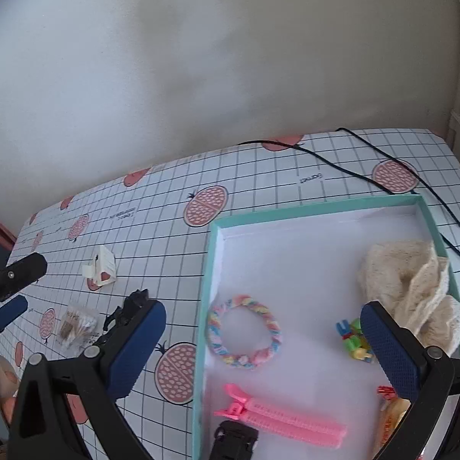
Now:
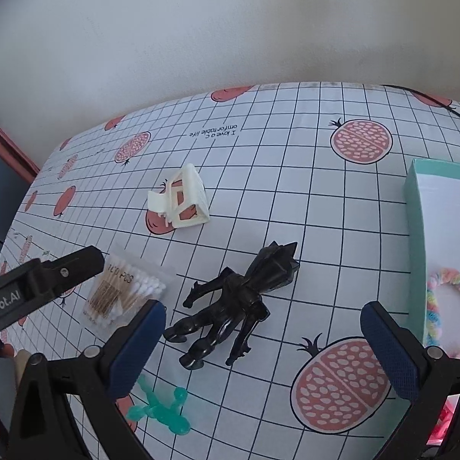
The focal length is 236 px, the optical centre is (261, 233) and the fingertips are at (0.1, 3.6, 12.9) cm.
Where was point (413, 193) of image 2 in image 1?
[211, 246]
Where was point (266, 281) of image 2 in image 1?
[131, 311]
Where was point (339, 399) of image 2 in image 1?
[178, 381]
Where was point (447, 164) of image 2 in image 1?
[257, 211]
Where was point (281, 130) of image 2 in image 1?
[158, 208]
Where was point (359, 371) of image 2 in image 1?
[187, 363]
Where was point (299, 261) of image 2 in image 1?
[156, 299]
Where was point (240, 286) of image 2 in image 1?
[119, 315]
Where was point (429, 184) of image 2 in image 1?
[238, 232]
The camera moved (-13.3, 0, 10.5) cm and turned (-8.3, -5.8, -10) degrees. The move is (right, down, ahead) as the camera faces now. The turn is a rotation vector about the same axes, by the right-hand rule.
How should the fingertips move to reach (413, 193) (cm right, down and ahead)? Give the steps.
Same point in image 1: (211, 246)
Lens distortion: too large to triangulate
Estimated depth ≈ 14.3 cm
Right of the camera ≈ 11.0 cm
Down from the camera ≈ -2.8 cm
Offset = (right, down, depth) - fingertips = (11.0, -2.8, 14.3) - (0.1, 3.6, 12.9) = (10.9, -6.4, 1.4) cm
Would the fingertips close on that exact spot? no
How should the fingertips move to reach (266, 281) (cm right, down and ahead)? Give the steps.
Same point in image 1: (131, 311)
Lens distortion: too large to triangulate
Estimated depth ≈ 14.1 cm
Right of the camera = (x - centre x) * depth / focal length = (266 - 261) * 14.1 / 236 = 0.3 cm
Down from the camera = (y - centre y) * depth / focal length = (281 - 233) * 14.1 / 236 = 2.9 cm
Offset = (right, down, depth) - fingertips = (0.3, 2.9, 14.1) - (0.1, 3.6, 12.9) = (0.2, -0.7, 1.2) cm
Would the fingertips close on that exact spot? maybe
